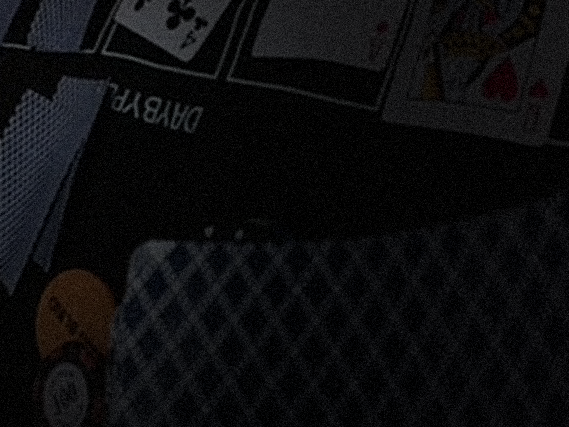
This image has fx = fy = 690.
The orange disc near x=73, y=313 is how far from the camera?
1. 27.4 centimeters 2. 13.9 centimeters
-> 1
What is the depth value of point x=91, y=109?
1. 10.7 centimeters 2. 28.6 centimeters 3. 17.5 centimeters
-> 2
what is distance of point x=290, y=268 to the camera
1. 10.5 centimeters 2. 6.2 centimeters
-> 2
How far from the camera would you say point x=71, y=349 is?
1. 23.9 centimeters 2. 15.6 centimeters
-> 1
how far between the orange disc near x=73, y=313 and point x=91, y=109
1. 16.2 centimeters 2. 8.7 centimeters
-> 2
